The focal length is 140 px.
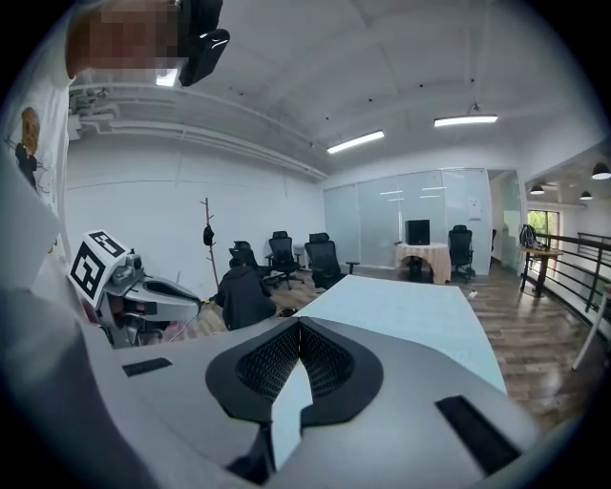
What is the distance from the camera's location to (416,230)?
237.7 centimetres

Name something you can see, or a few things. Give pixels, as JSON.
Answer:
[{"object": "railing", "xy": [562, 253]}]

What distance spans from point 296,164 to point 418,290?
11.060 feet

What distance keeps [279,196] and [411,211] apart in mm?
3251

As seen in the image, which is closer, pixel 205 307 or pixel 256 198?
pixel 205 307

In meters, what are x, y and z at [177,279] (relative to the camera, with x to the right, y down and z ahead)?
(-2.066, 0.576, 1.845)

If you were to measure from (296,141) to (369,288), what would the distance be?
3469 millimetres

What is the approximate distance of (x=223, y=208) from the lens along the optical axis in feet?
7.975

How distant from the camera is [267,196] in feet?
10.228

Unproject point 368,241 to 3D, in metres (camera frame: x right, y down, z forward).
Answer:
(1.712, -0.069, 3.748)

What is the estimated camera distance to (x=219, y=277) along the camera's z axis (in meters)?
2.371

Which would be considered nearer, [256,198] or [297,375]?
[297,375]

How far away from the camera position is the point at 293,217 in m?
3.672

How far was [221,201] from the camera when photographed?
2386mm

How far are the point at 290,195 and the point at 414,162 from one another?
3234 mm

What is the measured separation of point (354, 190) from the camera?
380.7cm

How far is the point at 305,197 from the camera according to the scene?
3977 mm

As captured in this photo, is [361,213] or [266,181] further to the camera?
[361,213]
